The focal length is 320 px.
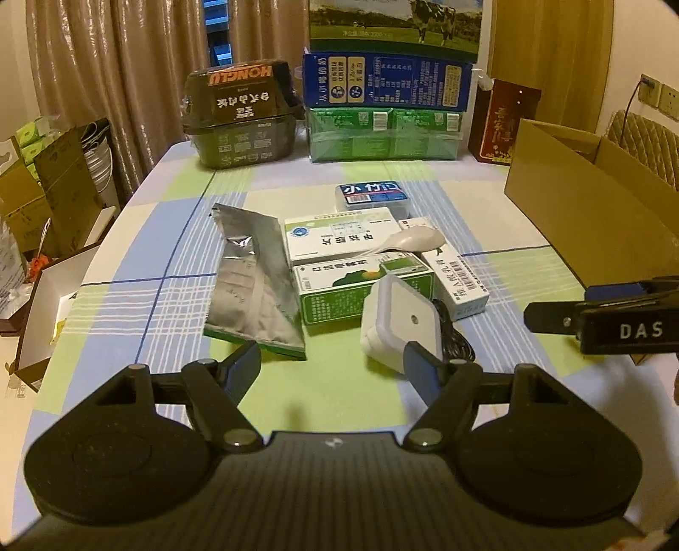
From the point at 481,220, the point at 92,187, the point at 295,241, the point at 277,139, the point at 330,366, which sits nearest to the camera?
the point at 330,366

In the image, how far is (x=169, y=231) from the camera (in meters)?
0.370

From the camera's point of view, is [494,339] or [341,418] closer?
[341,418]

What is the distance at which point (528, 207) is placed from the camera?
383 millimetres

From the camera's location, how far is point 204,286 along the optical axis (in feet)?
0.985

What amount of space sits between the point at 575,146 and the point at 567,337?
34.1cm

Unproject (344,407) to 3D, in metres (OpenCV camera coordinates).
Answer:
(0.007, 0.098, 0.210)

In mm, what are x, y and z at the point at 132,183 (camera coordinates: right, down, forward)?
(-1015, -435, 1322)

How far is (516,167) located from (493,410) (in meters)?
0.356

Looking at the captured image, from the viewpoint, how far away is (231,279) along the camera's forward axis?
0.234 m

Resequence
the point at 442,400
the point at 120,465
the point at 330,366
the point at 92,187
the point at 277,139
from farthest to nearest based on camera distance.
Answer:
the point at 92,187
the point at 277,139
the point at 330,366
the point at 442,400
the point at 120,465

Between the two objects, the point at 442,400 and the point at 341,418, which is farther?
the point at 341,418

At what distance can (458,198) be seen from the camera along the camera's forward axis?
42.2 cm

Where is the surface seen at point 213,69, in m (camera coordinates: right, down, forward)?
(-0.185, -0.309, 0.393)

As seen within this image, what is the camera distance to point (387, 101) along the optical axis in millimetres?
446

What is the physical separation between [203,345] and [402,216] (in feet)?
0.862

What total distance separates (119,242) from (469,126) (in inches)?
25.24

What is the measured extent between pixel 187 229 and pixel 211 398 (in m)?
0.345

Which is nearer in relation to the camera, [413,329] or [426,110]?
[413,329]

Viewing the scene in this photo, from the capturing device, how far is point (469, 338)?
0.251 meters

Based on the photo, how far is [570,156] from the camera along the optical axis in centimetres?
27.5

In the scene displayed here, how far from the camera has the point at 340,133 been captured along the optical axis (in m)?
0.467

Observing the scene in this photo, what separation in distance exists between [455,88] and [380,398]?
0.476 metres
